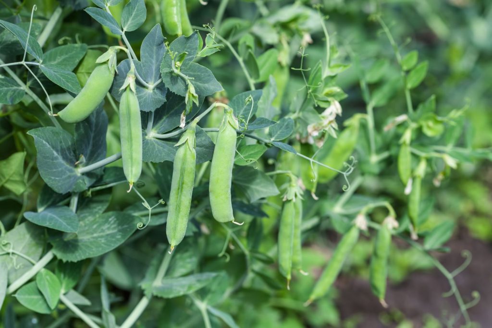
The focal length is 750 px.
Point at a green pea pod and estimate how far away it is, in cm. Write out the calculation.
Pixel: (181, 188)
Edges: (171, 249), (194, 122)
Span in pixels = √((194 − 171)² + (249 − 122)²) = 129 px
Physical span ≈ 7.7 cm
Depth = focal length × physical span ÷ span in pixels = 750 × 7.7 ÷ 129 = 44.8 cm
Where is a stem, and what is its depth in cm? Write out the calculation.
Pixel: (233, 54)
Edges: (199, 26), (254, 89)
Span in pixels = √((254 − 199)² + (89 − 26)²) = 84 px
Physical span ≈ 6.2 cm
Depth = focal length × physical span ÷ span in pixels = 750 × 6.2 ÷ 84 = 55.4 cm
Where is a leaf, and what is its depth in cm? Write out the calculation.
Pixel: (94, 236)
Edges: (53, 251), (139, 219)
Span in pixels = √((139 − 53)² + (251 − 219)²) = 92 px
Physical span ≈ 6.1 cm
Depth = focal length × physical span ÷ span in pixels = 750 × 6.1 ÷ 92 = 49.7 cm
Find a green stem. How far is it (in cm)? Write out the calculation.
Pixel: (30, 273)
Edges: (6, 293), (53, 253)
Span in pixels = √((53 − 6)² + (293 − 253)²) = 62 px
Physical span ≈ 4.1 cm
Depth = focal length × physical span ÷ span in pixels = 750 × 4.1 ÷ 62 = 49.6 cm
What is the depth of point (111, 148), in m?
0.569
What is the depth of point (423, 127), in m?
0.588
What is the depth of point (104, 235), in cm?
50.0
